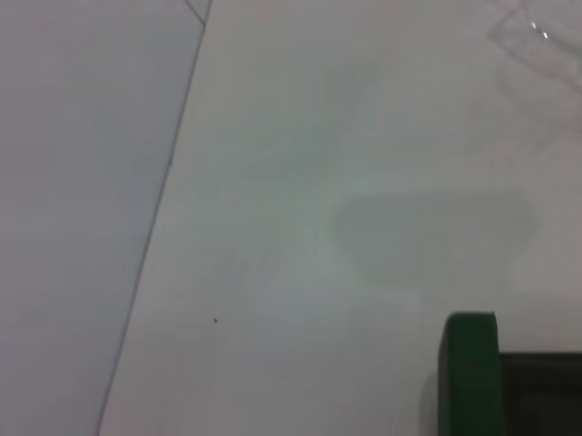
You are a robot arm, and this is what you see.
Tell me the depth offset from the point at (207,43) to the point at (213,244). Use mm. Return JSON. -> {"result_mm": -101}
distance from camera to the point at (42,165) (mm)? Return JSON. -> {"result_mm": 302}
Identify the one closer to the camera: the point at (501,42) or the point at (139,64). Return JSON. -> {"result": "point at (501,42)"}
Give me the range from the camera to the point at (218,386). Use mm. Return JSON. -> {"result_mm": 303}
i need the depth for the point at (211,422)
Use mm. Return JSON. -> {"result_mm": 295}
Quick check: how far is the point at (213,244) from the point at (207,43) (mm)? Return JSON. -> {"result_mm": 189}
